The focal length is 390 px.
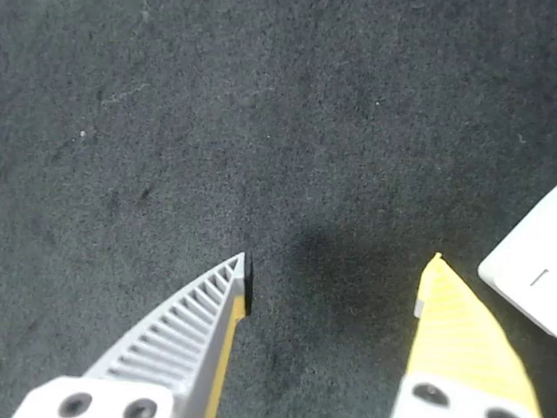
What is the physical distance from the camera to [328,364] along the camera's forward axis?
0.137 metres

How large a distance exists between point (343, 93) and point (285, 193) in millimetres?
40

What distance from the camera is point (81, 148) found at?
0.520ft

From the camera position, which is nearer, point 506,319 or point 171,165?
point 506,319

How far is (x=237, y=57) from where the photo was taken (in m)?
0.147

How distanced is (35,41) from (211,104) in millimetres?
83

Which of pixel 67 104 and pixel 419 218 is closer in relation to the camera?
pixel 419 218

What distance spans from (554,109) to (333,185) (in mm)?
73

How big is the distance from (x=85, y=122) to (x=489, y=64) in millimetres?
148

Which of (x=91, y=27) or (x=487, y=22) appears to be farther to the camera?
(x=91, y=27)

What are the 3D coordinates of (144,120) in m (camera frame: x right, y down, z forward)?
(-0.048, -0.032, 0.153)

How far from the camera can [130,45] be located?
15.5 cm

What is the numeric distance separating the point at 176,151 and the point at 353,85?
0.069 meters

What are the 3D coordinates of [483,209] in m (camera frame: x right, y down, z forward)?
(0.069, 0.002, 0.129)

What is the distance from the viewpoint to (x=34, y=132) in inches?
6.42

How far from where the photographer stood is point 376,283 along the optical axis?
13.5cm

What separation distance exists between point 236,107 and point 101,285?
87 mm

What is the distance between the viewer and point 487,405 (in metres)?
0.069

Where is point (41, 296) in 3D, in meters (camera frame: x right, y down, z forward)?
(-0.092, 0.037, 0.161)

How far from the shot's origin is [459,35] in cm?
13.1

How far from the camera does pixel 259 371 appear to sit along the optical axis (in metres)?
0.142
